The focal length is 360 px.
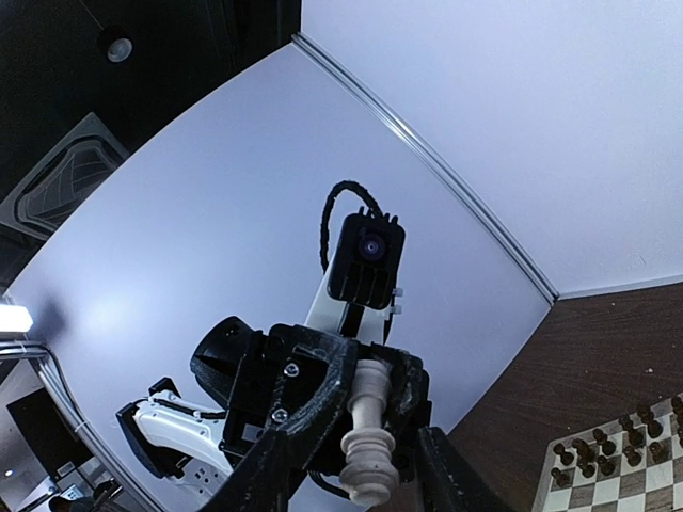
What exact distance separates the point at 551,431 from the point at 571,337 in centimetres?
22.0

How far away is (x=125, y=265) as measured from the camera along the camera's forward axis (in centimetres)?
67.7

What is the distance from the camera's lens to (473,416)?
63.9cm

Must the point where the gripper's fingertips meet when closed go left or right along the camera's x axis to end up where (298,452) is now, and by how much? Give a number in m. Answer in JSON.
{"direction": "left", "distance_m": 0.019}

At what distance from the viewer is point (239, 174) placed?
0.756 m

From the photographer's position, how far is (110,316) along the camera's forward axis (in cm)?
65.1

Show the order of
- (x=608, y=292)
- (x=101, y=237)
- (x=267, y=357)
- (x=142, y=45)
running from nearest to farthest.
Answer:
(x=267, y=357), (x=608, y=292), (x=101, y=237), (x=142, y=45)

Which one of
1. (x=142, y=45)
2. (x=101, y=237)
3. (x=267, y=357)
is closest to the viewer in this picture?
(x=267, y=357)

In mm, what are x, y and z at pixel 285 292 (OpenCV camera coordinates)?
(-123, 80, 720)

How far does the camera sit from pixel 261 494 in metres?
0.067

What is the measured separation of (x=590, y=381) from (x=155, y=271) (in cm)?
82.7

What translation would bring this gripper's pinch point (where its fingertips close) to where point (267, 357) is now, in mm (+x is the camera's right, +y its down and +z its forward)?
(-40, -4, 76)

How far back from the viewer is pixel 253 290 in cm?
71.1

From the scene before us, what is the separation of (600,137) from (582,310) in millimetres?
355

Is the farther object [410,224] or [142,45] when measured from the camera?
[142,45]

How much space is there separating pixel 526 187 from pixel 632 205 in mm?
227

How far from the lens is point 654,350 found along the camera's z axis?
37.0 centimetres

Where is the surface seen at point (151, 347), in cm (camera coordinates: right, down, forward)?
(-40.2, 19.4, 65.4)

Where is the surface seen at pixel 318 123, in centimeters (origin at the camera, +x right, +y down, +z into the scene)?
(-6.6, -30.3, 81.0)

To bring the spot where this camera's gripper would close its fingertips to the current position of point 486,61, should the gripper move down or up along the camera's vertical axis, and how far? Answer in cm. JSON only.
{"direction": "up", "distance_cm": 37.5}

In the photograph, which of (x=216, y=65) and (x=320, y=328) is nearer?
(x=320, y=328)

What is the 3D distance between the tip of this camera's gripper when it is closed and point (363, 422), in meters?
0.008

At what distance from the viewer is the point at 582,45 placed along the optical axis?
35.9 cm

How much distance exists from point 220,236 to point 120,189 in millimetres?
278

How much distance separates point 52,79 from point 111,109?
0.459 metres

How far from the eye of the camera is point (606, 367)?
437mm

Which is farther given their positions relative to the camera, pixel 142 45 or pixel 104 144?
pixel 104 144
